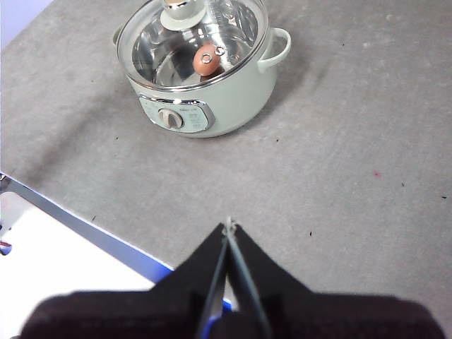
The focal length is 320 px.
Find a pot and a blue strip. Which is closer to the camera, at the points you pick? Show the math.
Pot: at (212, 106), depth ≈ 45.8 cm
Blue strip: at (78, 215), depth ≈ 52.6 cm
Comparison: 45.8 < 52.6
Closer to the camera: pot
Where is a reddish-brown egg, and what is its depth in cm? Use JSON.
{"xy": [206, 63], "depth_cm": 52.4}
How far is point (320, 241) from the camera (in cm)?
43.5
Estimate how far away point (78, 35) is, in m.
0.76
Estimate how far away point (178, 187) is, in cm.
51.8
